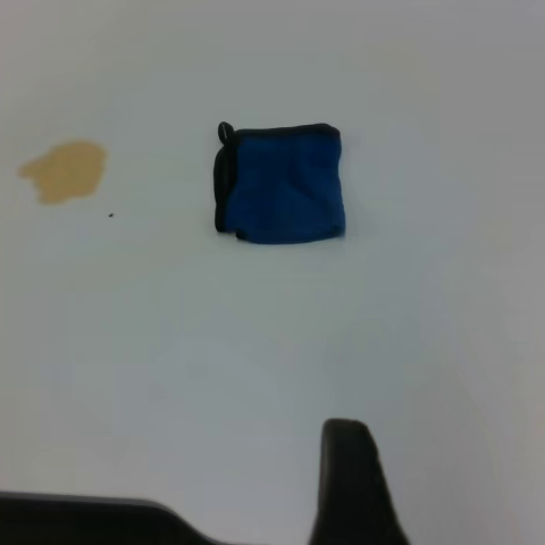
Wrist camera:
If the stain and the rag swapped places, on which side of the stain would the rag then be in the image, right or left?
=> left
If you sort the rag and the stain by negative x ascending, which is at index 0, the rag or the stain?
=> the rag
